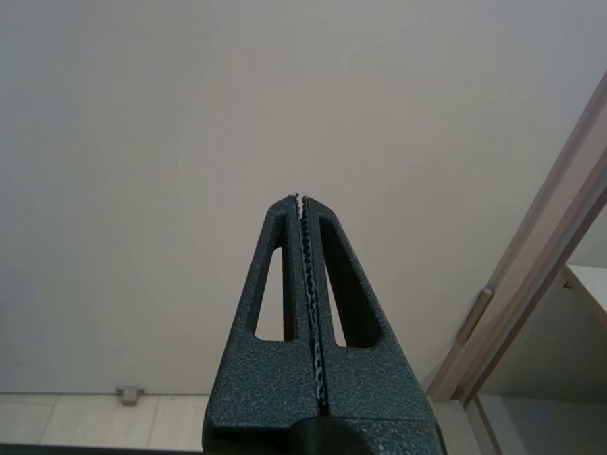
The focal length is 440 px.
1. nearer the camera? pixel <162, 18> or pixel <177, 206>
pixel <162, 18>
2. Checking: how far is pixel <202, 319> from my camera right now (centimetres)?
71
3. From where this photo was taken, how far away is pixel <179, 360> (centimetres)?
77
4. Looking at this photo, is pixel <354, 65> or pixel <382, 289> farther from where the picture was taken?
pixel <382, 289>
5. Estimate the distance between the camera and pixel <593, 21>. Use centimetres.
50
